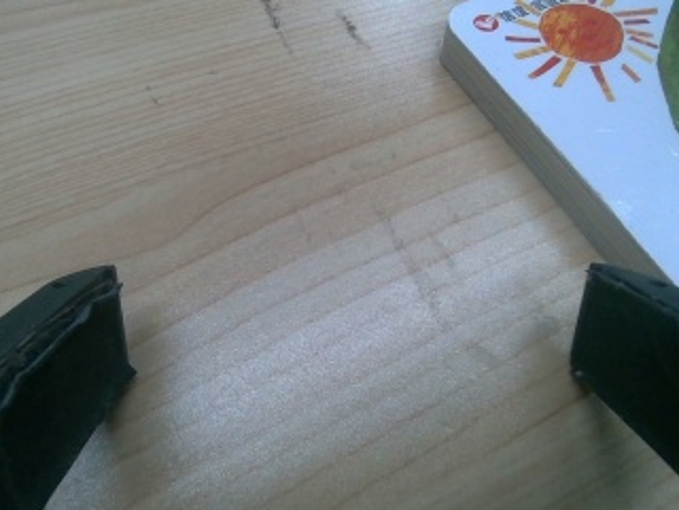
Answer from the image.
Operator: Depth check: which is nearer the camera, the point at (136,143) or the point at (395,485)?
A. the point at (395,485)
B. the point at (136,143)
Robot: A. the point at (395,485)
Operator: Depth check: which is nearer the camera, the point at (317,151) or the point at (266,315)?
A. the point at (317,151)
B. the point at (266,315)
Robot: B. the point at (266,315)
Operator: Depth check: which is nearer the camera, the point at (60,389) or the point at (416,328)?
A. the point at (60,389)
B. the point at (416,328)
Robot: A. the point at (60,389)
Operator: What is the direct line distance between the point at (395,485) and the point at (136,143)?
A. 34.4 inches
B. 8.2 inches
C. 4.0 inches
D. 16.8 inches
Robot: C. 4.0 inches
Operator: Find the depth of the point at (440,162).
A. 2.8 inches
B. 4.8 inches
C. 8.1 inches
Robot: B. 4.8 inches
